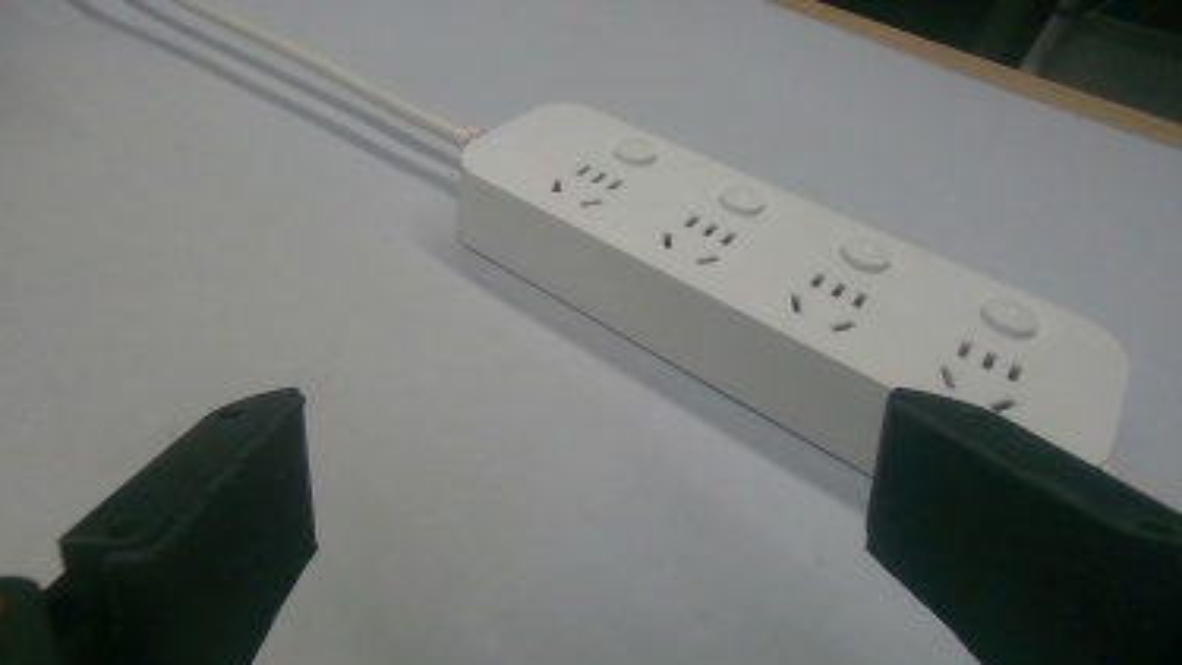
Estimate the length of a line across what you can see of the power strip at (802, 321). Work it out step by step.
True span ≈ 18.6 cm
Edges: (462, 175), (1108, 452)
Apparent span = √((1108 − 462)² + (452 − 175)²) = 703 px
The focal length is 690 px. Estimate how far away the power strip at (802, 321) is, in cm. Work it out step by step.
Distance = focal length × true span / apparent span = 690 × 18.6 / 703 = 18.3 cm
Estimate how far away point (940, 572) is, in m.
0.084
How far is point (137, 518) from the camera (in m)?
0.065
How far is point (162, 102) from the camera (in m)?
0.298
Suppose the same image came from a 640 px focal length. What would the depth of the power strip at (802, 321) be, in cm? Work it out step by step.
Distance = focal length × true span / apparent span = 640 × 18.6 / 703 = 16.9 cm
